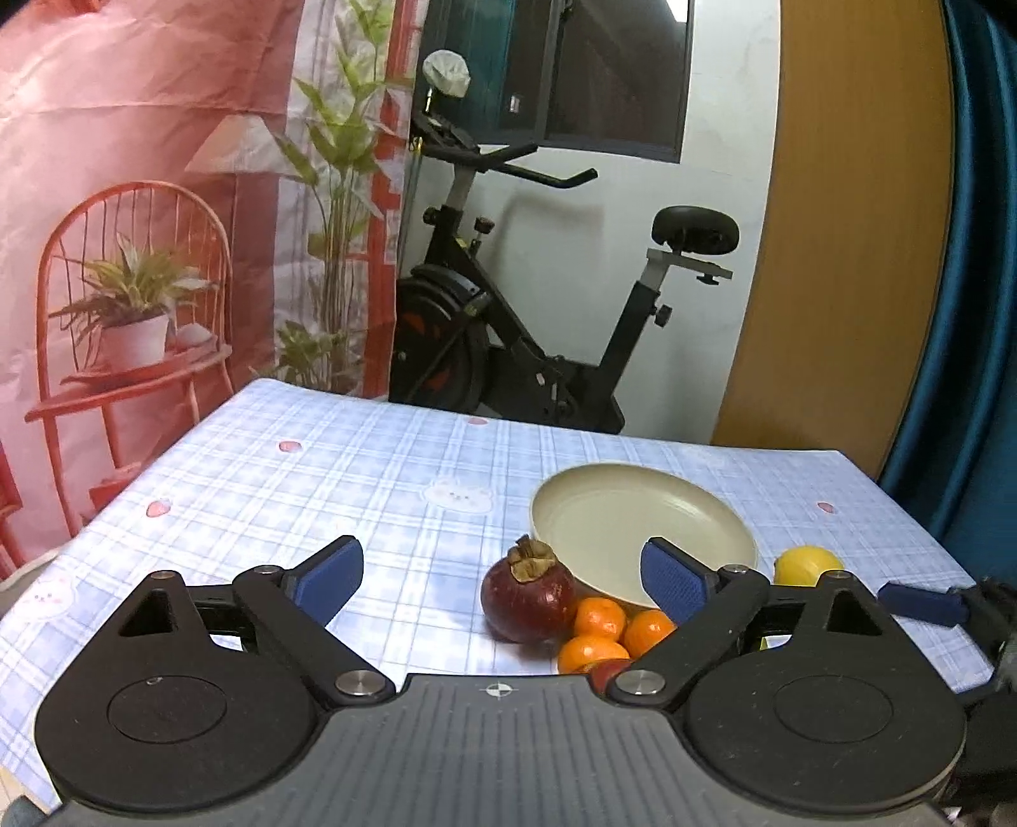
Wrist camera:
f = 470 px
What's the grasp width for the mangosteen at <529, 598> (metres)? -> 0.057 metres
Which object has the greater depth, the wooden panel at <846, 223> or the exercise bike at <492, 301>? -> The exercise bike
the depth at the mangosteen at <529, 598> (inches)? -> 10.1 inches
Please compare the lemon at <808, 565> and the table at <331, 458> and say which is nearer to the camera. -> The lemon
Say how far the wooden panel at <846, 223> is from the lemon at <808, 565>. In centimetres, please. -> 54.4 centimetres
